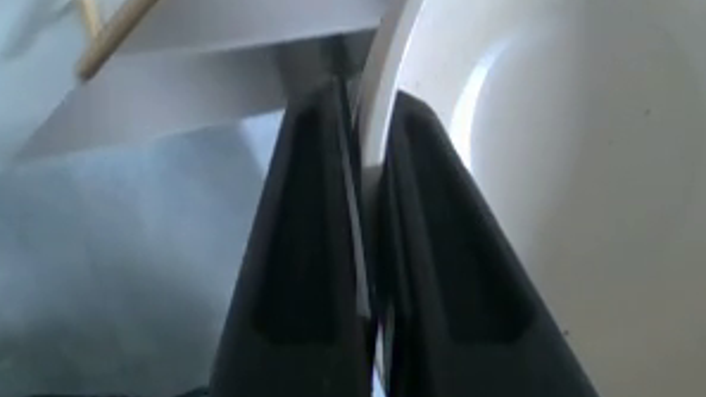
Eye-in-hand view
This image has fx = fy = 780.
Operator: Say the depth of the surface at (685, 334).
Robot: About 168 millimetres
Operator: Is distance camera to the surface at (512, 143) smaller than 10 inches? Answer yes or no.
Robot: Yes
